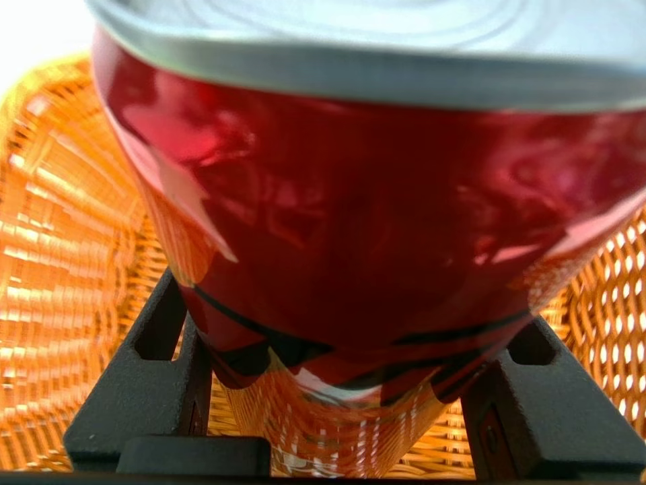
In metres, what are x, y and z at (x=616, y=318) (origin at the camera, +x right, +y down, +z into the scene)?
(0.125, 0.033, 0.196)

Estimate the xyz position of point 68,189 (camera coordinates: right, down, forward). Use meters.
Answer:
(-0.121, -0.025, 0.198)

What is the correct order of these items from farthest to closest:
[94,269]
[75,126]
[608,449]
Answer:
[94,269] → [75,126] → [608,449]

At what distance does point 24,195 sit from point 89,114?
1.84 inches

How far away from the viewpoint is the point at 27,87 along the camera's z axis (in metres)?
0.177

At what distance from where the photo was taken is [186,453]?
0.207ft

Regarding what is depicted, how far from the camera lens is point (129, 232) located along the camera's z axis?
0.767ft

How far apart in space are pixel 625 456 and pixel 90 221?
0.220 meters

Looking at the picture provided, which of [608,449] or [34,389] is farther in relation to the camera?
[34,389]

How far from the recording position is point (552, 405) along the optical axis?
3.08 inches

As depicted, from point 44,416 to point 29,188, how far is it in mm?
100

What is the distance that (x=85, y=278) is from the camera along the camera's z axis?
208mm

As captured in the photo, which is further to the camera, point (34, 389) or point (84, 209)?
point (84, 209)

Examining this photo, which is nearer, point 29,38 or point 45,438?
point 45,438

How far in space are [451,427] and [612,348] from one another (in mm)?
77

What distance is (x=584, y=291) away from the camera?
8.35 inches

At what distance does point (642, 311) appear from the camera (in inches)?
7.31

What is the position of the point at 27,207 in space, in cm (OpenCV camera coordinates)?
(-12.8, -1.5, 17.9)

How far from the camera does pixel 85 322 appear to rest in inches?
8.11

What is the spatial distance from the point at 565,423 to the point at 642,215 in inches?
6.06

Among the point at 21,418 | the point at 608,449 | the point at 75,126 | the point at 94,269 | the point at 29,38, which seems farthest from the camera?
the point at 29,38

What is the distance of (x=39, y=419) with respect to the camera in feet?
0.584

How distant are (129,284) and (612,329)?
0.233 metres
